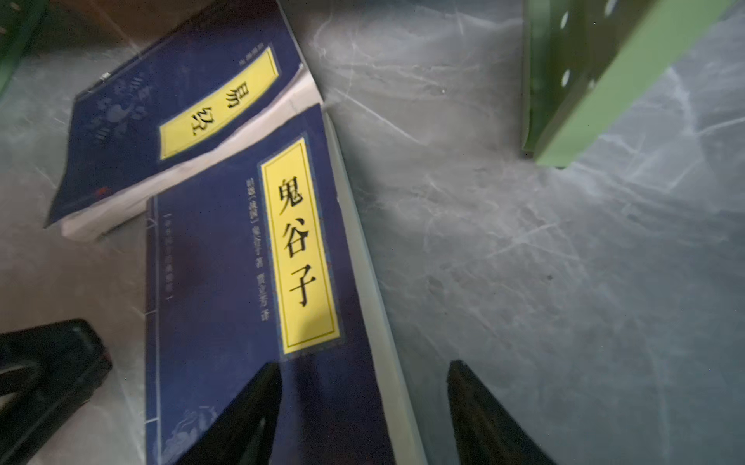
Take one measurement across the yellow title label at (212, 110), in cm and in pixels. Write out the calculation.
Real size ~ 9.1 cm
Edge pixels: (160, 149), (275, 65)
Size in the image = sqrt((275 - 160)**2 + (149 - 65)**2) = 142 px
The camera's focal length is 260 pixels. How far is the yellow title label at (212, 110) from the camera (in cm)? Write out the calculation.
Distance = focal length * real size / size in the image = 260 * 9.1 / 142 = 16.7 cm
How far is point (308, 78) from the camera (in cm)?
14.0
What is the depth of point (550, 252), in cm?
11.2
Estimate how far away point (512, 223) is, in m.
0.12
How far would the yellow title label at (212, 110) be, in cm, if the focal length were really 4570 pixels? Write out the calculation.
Distance = focal length * real size / size in the image = 4570 * 9.1 / 142 = 292.9 cm
